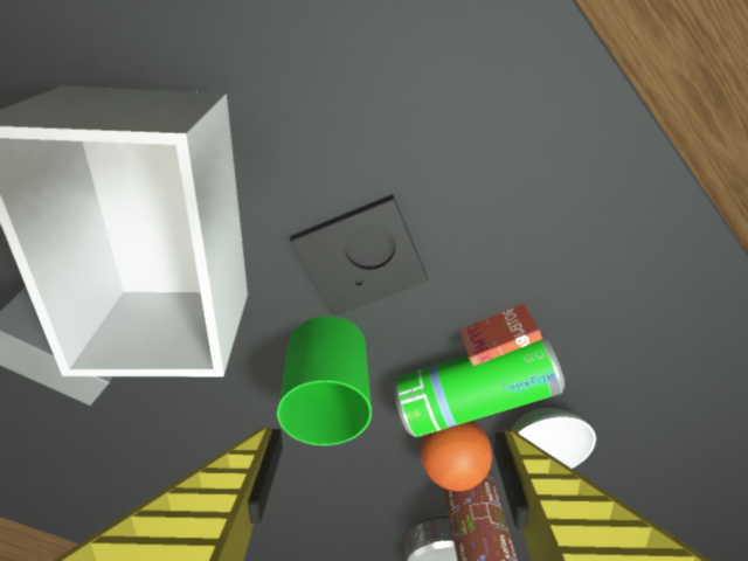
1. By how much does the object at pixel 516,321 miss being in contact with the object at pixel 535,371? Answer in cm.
0.6
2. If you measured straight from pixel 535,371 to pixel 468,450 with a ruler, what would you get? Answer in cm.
9.8
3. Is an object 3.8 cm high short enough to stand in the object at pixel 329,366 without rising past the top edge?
yes
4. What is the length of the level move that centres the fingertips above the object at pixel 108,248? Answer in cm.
13.8
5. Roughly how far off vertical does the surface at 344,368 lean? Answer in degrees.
1
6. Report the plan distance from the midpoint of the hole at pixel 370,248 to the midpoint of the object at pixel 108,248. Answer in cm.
14.5
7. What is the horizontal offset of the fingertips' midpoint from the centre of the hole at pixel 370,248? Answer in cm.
6.9
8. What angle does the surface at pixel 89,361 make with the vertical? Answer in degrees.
0
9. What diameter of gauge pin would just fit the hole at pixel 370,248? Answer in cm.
3.7
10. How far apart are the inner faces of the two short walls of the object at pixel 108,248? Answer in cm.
14.1
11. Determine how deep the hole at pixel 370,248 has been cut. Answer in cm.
0.5
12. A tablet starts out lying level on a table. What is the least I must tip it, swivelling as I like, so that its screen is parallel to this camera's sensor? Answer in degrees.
33
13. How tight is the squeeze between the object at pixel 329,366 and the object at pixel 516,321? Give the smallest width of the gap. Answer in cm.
8.1
